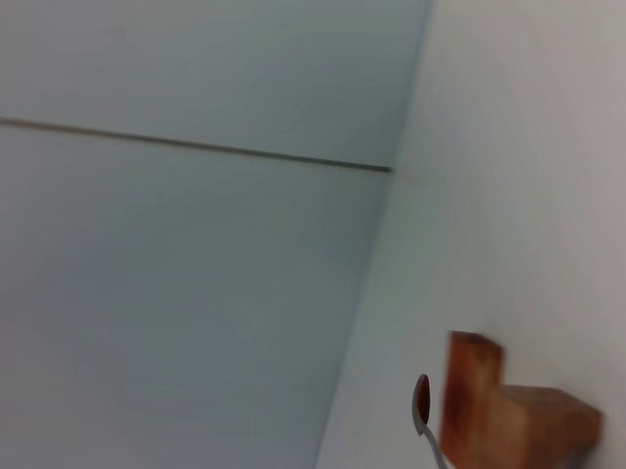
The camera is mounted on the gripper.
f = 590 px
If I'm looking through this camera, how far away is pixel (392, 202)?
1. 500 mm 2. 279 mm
1
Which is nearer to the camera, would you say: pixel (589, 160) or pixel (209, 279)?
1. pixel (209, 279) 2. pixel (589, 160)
2
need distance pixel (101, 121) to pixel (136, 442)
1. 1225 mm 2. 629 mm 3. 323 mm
3
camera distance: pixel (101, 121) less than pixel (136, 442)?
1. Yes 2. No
1
